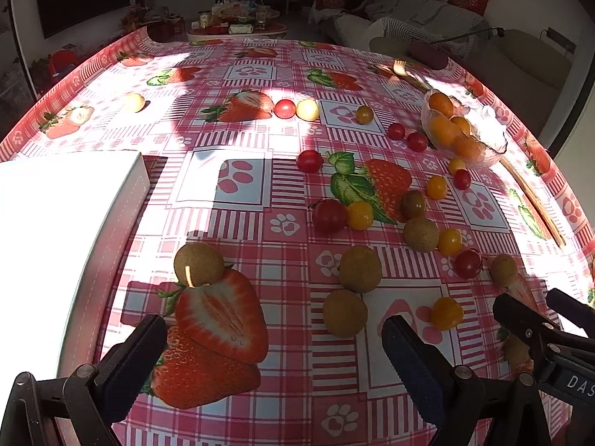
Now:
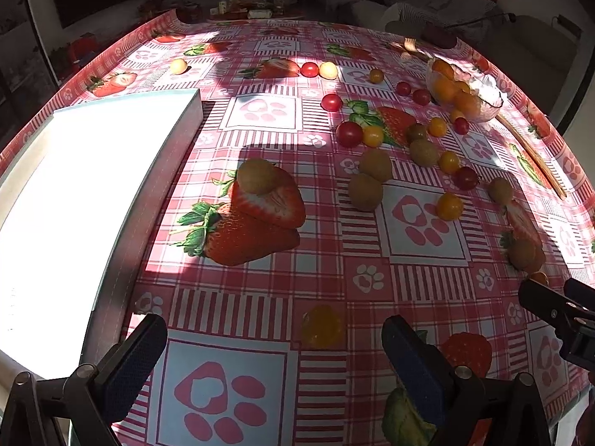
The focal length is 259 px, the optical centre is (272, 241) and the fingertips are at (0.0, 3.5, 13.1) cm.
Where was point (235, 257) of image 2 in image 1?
[186, 399]
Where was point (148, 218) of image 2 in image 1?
[88, 334]
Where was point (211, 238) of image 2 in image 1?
[158, 373]
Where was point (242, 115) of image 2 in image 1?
[197, 182]
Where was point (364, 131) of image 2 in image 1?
[348, 210]
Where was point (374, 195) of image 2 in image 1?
[354, 321]
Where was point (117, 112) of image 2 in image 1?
[57, 171]
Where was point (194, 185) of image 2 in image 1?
[136, 293]
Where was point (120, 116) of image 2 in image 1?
[60, 178]
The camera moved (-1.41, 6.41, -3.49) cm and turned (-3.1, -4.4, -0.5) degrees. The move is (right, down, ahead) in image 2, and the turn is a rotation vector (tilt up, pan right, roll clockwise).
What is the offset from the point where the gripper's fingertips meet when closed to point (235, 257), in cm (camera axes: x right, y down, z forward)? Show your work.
Match in image 1: (186, 399)
Lens distortion: too large to triangulate
Estimated depth ~ 15.0 cm
Right of the camera = (x - centre x) * depth / focal length = (235 - 272) * 15.0 / 259 = -2.1 cm
Down from the camera = (y - centre y) * depth / focal length = (257 - 241) * 15.0 / 259 = 0.9 cm
From the fingertips = (right, down, depth) - fingertips = (-2.1, 0.9, 15.0) - (0.0, 3.5, 13.1) = (-2.1, -2.6, 1.9) cm
Between the fingers? no
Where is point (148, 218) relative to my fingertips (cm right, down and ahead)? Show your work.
Match in image 1: (88, 334)
Lens distortion: too large to triangulate
Estimated depth ~ 14.8 cm
Right of the camera ~ -7.8 cm
Down from the camera ~ -1.5 cm
From the fingertips = (right, down, depth) - fingertips = (-7.8, -1.5, 14.8) - (0.0, 3.5, 13.1) = (-7.8, -5.0, 1.7) cm
Between the fingers? no
